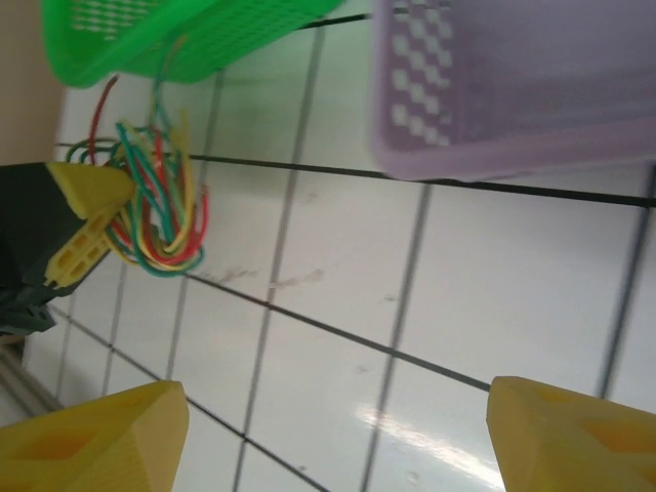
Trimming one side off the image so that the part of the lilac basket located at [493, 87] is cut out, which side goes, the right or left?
right
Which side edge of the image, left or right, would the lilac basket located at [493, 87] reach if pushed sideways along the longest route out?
left
